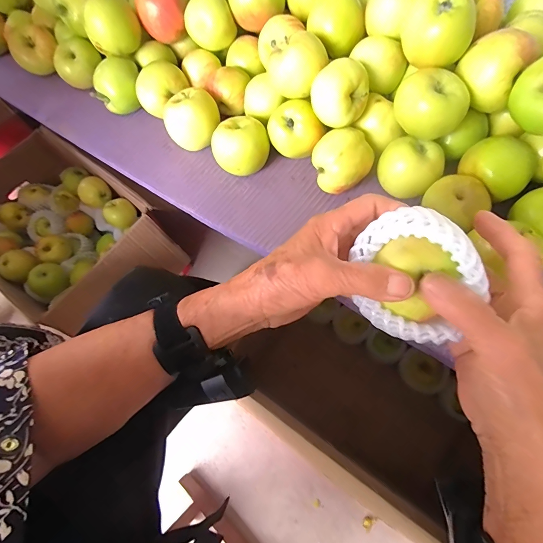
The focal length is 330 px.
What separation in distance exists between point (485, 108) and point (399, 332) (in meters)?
0.256

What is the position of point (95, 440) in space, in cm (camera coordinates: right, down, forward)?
(-14.8, 14.2, 28.0)

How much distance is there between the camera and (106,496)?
368mm

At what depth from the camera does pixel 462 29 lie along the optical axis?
296 millimetres

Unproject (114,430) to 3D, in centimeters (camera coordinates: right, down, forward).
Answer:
(-13.4, 13.6, 28.5)

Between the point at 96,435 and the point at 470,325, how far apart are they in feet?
0.949

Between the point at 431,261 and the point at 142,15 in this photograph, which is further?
the point at 142,15

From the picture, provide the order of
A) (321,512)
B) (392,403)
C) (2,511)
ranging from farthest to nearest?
(392,403)
(321,512)
(2,511)

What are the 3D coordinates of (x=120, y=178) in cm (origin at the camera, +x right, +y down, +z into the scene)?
(-28.9, -17.8, 63.7)

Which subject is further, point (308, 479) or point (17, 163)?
point (17, 163)

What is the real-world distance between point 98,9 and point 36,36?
190 mm

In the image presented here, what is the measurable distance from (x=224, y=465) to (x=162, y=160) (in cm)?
58.1

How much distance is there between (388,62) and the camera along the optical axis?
1.130 feet

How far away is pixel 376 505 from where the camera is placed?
62.0cm

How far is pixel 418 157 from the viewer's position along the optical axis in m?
0.335

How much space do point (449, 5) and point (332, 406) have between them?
70.0cm

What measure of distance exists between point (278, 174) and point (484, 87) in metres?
0.219

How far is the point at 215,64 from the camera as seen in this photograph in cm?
43.4

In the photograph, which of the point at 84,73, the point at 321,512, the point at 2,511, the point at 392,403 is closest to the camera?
the point at 2,511

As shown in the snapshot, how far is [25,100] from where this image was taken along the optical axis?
533 mm

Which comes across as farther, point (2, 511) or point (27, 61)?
point (27, 61)

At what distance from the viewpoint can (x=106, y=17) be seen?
404mm

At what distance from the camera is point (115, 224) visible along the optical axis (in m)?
0.685
